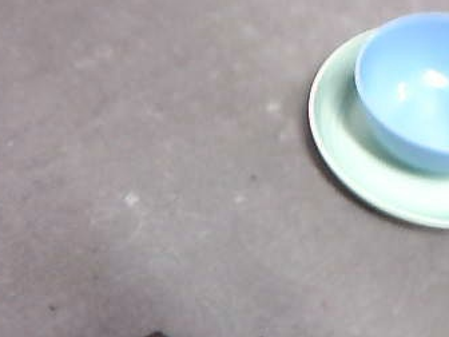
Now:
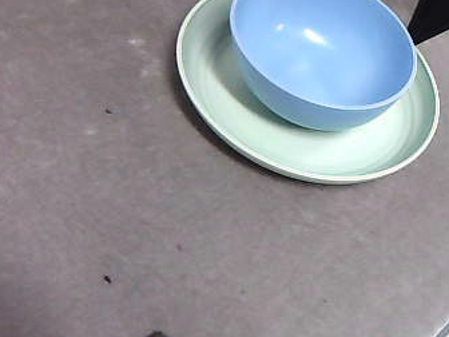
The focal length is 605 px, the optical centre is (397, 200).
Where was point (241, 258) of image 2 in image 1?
[382, 313]
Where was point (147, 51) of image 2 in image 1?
[283, 115]
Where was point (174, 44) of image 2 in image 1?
[306, 105]
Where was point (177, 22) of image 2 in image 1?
[307, 82]
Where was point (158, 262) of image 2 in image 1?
[305, 322]
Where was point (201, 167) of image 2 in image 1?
[338, 223]
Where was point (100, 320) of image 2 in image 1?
out of view
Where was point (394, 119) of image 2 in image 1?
out of view
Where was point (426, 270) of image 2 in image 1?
out of view
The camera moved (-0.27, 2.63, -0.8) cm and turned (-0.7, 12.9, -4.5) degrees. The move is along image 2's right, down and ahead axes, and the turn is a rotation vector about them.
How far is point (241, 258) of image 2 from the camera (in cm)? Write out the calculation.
In image 1: (382, 313)
Lens distortion: small
Corrected for the turn = (382, 313) rotated by (0.7, -12.9, 4.5) degrees = (234, 302)
Shift in y = 302 - 258 = 44 px
Pixels from centre = 302 - 200 = 102 px
Depth = (focal length * move down - pixels from centre * move ahead) / shift = (605 * 2.63 - 102 * (-0.8)) / 44 = (1591.15 - (-81.6)) / 44 = 1672.75 / 44 = 38.0 cm
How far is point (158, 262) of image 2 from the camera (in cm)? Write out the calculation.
In image 1: (305, 322)
Lens distortion: small
Corrected for the turn = (305, 322) rotated by (0.7, -12.9, 4.5) degrees = (149, 308)
Shift in y = 308 - 262 = 46 px
Pixels from centre = 308 - 200 = 108 px
Depth = (focal length * move down - pixels from centre * move ahead) / shift = (605 * 2.63 - 108 * (-0.8)) / 46 = (1591.15 - (-86.4)) / 46 = 1677.55 / 46 = 36.5 cm
